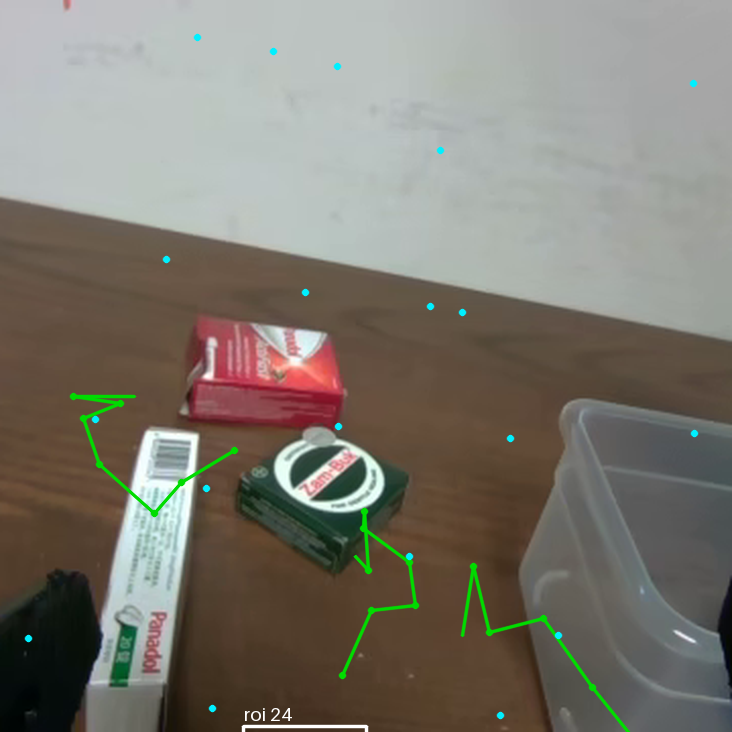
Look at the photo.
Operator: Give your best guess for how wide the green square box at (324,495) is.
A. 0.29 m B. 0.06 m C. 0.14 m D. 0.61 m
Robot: B.
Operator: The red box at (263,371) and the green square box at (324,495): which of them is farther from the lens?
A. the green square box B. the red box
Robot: B.
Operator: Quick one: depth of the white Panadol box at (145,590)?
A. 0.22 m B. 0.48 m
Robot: A.
